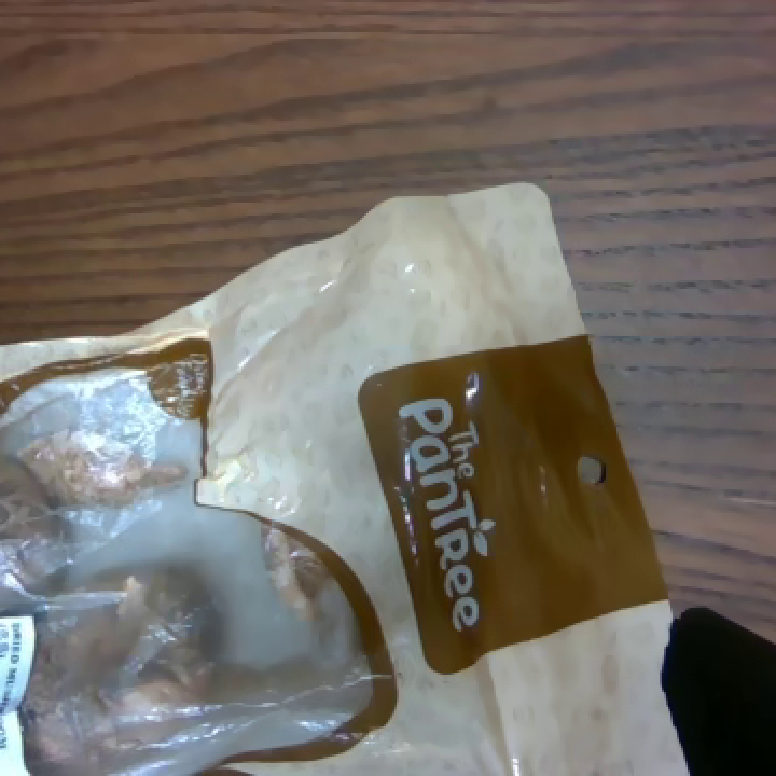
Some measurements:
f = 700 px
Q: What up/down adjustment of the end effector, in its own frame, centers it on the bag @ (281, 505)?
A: Down by 24 millimetres.
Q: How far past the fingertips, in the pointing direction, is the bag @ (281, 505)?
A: Approx. 68 millimetres.
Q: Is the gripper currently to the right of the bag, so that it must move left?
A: Yes.
